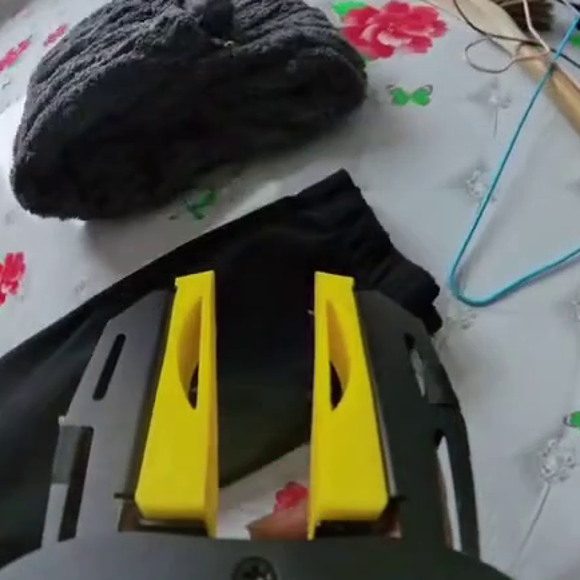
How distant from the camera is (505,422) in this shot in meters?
0.275

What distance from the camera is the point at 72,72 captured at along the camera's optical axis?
309 millimetres

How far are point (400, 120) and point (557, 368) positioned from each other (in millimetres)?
299

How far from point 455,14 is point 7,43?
1.276 m

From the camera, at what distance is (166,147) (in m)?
0.373

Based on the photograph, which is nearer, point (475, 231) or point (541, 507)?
point (541, 507)

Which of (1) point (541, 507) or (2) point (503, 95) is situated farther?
(2) point (503, 95)

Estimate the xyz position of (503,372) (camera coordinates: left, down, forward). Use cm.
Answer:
(-18.1, 6.9, 28.9)

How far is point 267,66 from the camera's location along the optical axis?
33.7cm

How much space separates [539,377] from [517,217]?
151mm

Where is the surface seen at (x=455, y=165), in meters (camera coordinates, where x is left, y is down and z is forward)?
(-0.174, -0.127, 0.362)

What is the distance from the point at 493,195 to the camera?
34.2 centimetres

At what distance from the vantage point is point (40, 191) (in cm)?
34.5

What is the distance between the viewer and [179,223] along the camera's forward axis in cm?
40.5

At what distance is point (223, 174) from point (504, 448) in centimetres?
39.1

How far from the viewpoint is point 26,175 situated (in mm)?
325

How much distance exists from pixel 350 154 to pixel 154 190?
0.222 m

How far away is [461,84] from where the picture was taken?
394mm

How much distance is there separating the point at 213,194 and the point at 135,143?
103mm

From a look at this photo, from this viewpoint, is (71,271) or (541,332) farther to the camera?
(71,271)

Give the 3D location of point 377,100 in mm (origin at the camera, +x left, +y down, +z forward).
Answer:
(-109, -222, 409)
